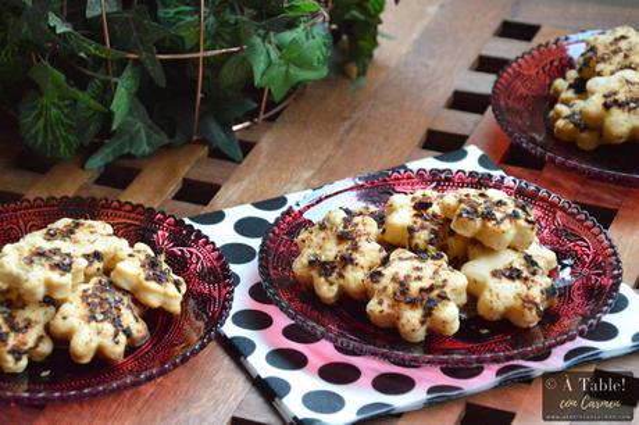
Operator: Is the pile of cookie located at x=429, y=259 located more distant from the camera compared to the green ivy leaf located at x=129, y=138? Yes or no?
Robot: No.
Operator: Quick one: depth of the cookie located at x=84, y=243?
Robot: Around 96.0 cm.
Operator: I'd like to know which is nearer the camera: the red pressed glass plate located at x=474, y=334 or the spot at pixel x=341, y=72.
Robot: The red pressed glass plate located at x=474, y=334.
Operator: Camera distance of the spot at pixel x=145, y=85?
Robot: Around 114.3 cm.
